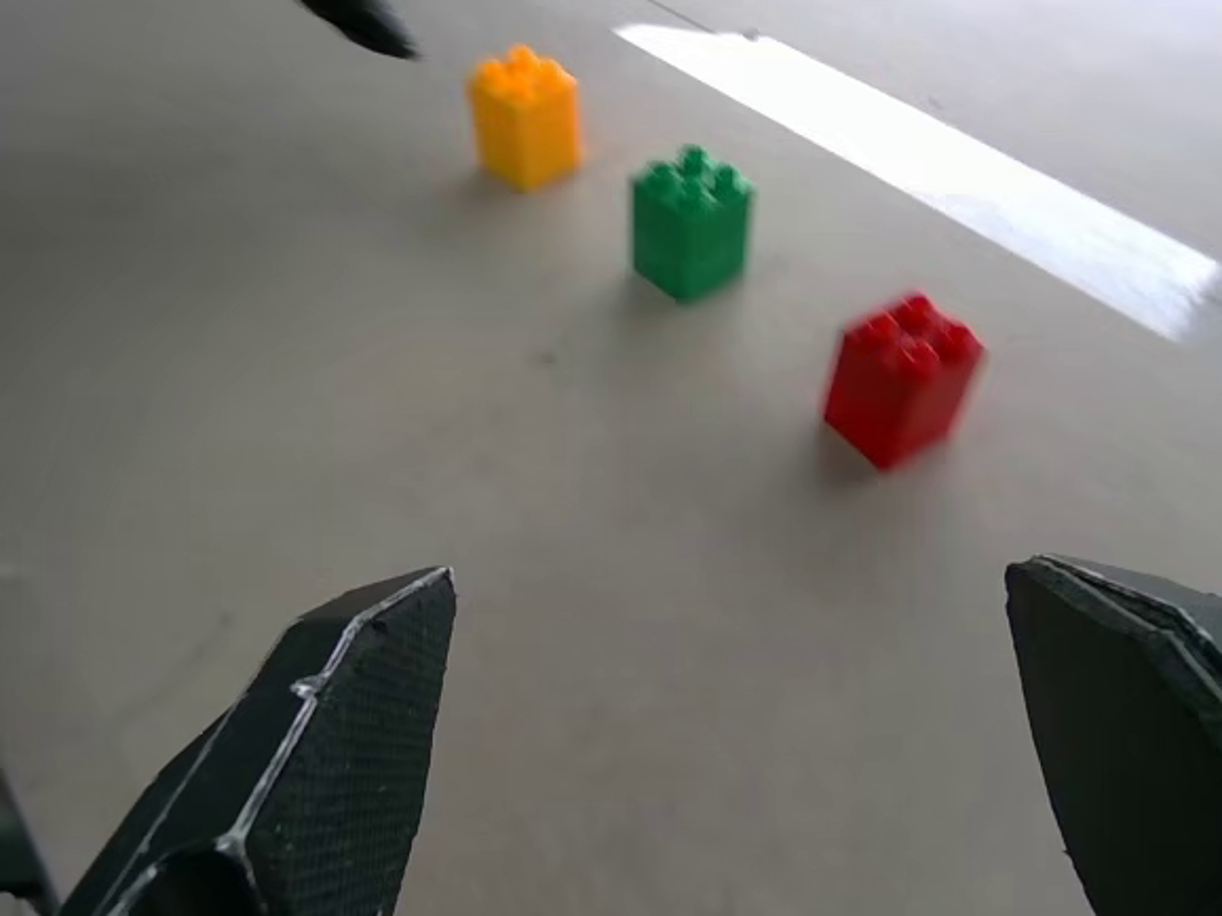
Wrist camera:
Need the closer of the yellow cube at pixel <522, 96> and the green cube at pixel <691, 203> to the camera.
The green cube.
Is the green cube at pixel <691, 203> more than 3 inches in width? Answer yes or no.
No.
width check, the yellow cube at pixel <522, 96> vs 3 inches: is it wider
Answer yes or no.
No.
